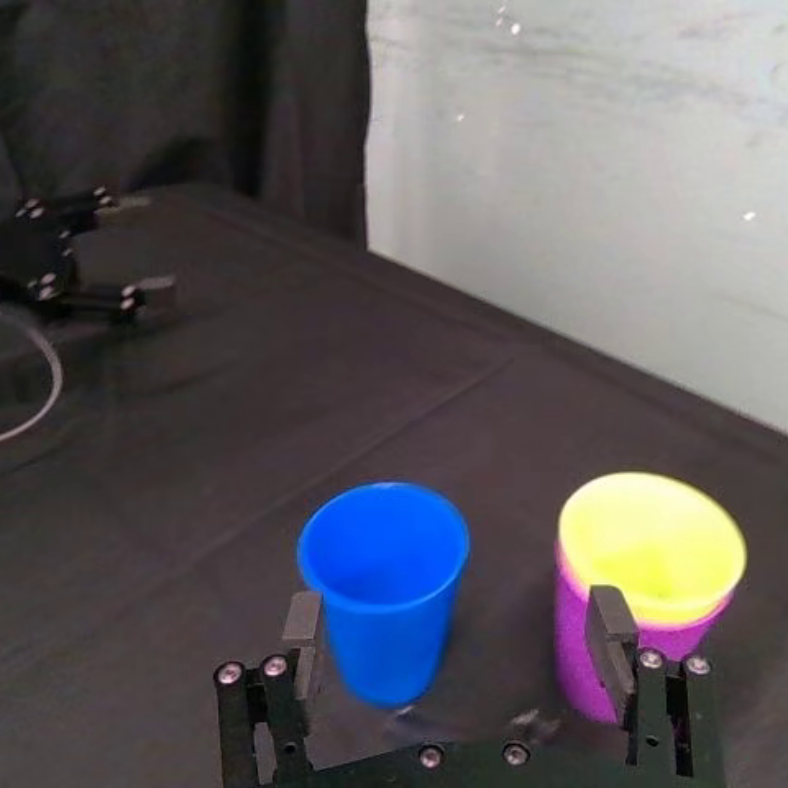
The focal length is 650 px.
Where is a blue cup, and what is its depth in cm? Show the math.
Location: (384, 549)
Edges: (348, 685), (399, 483)
Span in pixels = √((399 − 348)² + (685 − 483)²) = 208 px
Actual span ≈ 9.0 cm
Depth = focal length × actual span / span in pixels = 650 × 9.0 / 208 = 28.1 cm
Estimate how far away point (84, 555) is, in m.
0.346
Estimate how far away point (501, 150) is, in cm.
82.1
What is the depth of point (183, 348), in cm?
51.7
